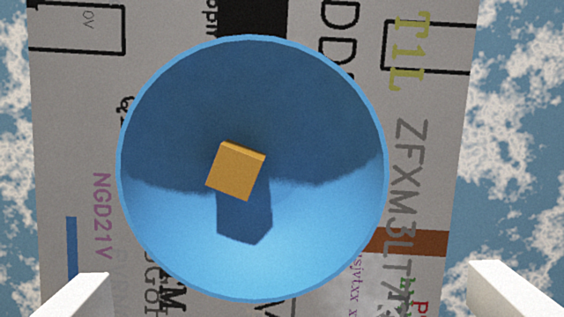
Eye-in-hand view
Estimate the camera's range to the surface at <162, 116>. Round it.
26 centimetres
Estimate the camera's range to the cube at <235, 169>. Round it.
25 centimetres
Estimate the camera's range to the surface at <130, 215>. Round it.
24 centimetres
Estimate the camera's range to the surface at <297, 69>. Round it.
25 centimetres
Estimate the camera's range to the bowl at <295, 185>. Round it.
29 centimetres
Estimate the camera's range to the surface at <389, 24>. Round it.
27 centimetres
